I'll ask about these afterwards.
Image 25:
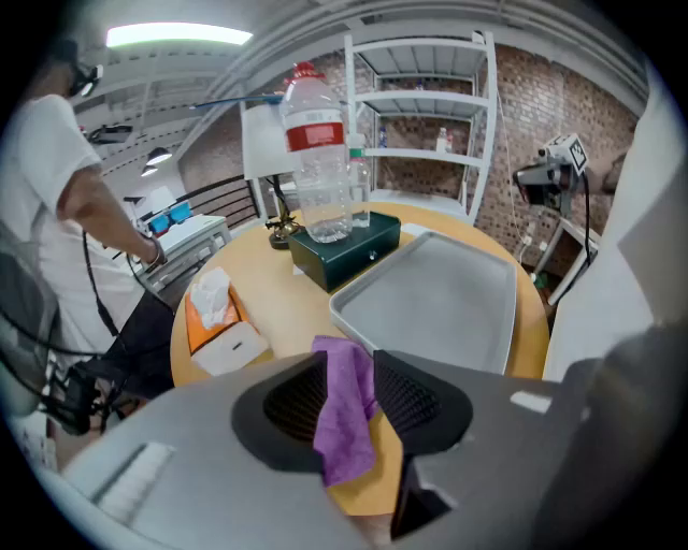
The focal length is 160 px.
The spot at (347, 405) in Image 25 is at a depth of six inches.
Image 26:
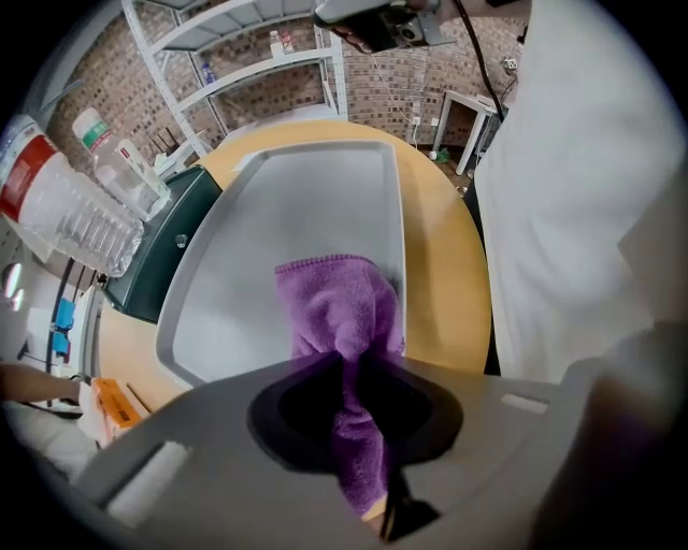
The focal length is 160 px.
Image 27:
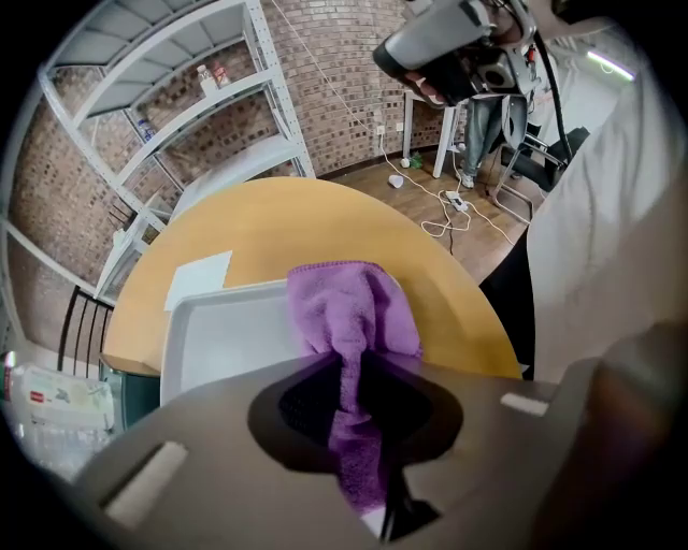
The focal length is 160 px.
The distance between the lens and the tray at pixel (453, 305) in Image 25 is ten inches.
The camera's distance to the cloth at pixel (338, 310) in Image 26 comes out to four inches.
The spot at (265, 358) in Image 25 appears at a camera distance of eight inches.
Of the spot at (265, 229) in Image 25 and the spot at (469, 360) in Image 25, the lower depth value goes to the spot at (469, 360) in Image 25.
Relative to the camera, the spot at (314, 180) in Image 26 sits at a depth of eight inches.
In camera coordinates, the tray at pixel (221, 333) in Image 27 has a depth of five inches.
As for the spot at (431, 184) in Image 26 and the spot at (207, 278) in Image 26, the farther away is the spot at (431, 184) in Image 26.
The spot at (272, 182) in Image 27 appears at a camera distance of eleven inches.
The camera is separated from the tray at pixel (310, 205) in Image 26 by seven inches.
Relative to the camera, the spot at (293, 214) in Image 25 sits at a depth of twenty-eight inches.
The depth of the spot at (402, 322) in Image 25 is nine inches.
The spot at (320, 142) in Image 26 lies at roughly nine inches from the camera.
